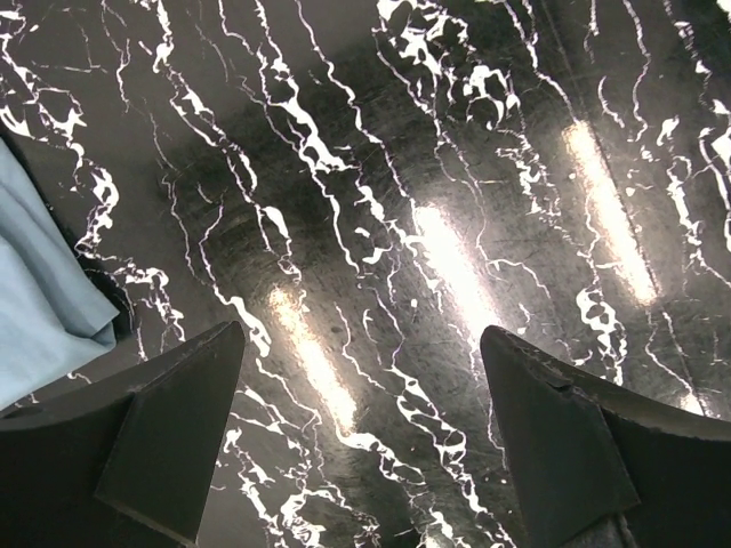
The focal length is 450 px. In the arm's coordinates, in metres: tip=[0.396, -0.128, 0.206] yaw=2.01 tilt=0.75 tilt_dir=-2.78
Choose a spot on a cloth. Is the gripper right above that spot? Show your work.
Cloth: at (57, 316)
Spot straight below the gripper: (347, 272)
Gap right in the image: about -0.201 m
Gap up in the image: about -0.027 m
Image right, in the arm's axes = (cos(yaw), sin(yaw)) = (cos(2.01), sin(2.01)) = (-0.425, 0.905)
Image up, in the arm's axes = (-sin(yaw), cos(yaw)) = (-0.905, -0.425)
Move = gap right * image right + gap up * image up = -0.201 * (-0.425, 0.905) + (-0.027) * (-0.905, -0.425) = (0.110, -0.170) m
Goal = tip + move = (0.396, -0.128) + (0.110, -0.170) = (0.506, -0.298) m
Length of the move = sqrt(0.110^2 + (-0.170)^2) = 0.202 m
Lined up (within 0.02 m)? 0.202 >= 0.02, so no
